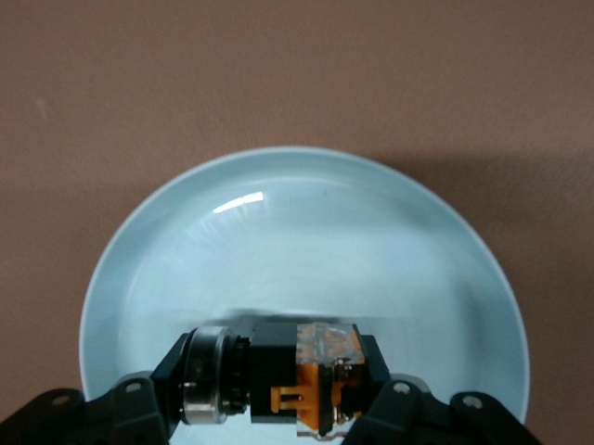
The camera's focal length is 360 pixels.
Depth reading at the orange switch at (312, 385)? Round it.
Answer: about 5 inches
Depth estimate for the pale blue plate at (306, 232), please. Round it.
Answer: about 6 inches
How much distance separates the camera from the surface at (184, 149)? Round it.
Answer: about 6 inches
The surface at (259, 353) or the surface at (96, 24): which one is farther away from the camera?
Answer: the surface at (96, 24)
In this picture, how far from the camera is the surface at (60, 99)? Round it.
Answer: about 6 inches
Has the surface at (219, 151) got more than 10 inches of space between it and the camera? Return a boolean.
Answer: false
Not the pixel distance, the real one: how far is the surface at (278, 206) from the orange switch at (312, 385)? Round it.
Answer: about 3 inches
